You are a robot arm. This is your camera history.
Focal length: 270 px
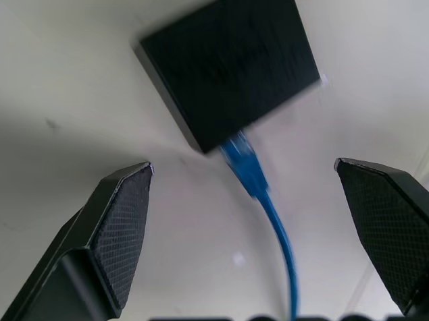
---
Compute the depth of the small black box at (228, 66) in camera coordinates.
8.7 centimeters
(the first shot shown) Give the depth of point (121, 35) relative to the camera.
8.8 centimeters
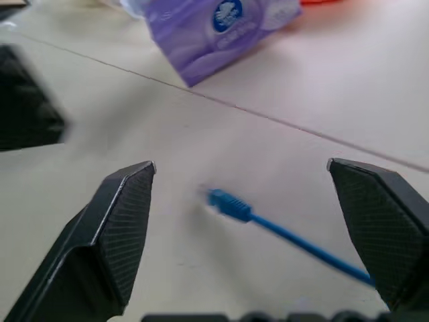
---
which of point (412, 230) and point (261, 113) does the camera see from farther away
point (261, 113)
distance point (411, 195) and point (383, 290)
2.6 centimeters
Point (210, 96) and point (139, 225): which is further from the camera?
point (210, 96)
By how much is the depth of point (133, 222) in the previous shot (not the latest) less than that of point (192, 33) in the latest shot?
14.1 centimeters
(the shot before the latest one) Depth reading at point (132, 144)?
9.7 centimeters
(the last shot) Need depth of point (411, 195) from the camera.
6.6 centimeters
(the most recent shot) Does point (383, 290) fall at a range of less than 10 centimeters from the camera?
yes
